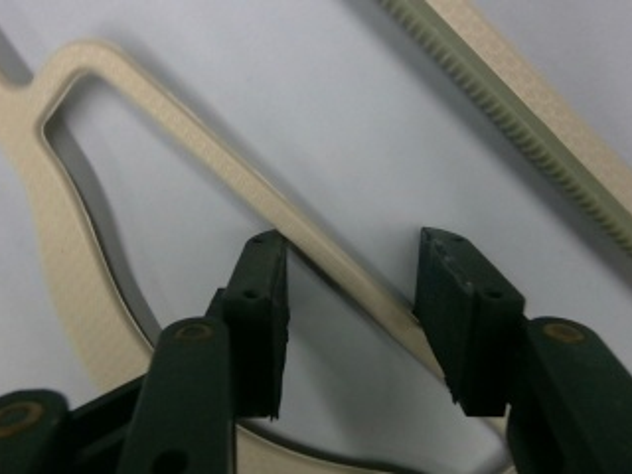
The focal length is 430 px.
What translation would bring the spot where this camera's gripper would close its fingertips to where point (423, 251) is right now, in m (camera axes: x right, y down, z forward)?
(0.015, -0.003, -0.017)

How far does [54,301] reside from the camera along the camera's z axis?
0.104 m

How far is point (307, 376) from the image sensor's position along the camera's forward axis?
0.108 m

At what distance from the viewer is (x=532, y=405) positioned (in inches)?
2.44

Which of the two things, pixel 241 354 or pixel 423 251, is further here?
pixel 423 251

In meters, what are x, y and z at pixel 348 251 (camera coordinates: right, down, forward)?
(0.008, 0.004, 0.103)

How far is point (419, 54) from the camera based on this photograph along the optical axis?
0.316ft

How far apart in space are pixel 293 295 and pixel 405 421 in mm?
44

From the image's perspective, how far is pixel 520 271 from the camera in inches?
4.08

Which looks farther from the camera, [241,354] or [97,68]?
[97,68]

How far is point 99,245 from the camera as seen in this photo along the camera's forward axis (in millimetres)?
102

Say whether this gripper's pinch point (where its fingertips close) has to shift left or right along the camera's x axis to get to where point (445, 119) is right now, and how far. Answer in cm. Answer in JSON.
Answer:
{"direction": "right", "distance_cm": 2.1}

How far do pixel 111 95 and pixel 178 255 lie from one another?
0.040 m

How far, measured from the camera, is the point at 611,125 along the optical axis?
0.323ft

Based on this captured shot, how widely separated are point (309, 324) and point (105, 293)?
1.86 inches

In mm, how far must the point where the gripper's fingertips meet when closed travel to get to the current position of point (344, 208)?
17

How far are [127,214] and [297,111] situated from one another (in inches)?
1.86

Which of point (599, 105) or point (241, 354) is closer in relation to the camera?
point (241, 354)

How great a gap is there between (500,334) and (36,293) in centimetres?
10.6

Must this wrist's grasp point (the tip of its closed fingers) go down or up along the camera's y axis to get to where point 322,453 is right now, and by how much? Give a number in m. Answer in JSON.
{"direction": "down", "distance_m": 0.050}

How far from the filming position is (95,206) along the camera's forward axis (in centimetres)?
10.2

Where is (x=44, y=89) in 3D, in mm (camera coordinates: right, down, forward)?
(-61, -33, 96)

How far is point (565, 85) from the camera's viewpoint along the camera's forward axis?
9.7 cm

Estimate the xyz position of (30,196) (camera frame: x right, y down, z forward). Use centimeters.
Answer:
(-6.7, -0.9, 10.0)
